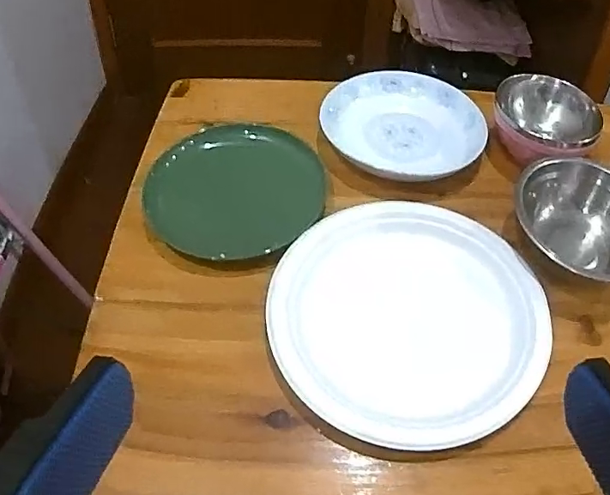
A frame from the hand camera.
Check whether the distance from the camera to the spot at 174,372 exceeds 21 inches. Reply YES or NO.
NO
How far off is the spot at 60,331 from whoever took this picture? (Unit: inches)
45.4 inches
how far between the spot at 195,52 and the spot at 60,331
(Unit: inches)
37.8 inches
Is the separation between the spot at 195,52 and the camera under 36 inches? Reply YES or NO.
NO
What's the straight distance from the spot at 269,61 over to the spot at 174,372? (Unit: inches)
55.1 inches
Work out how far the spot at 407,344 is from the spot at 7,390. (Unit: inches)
40.6 inches
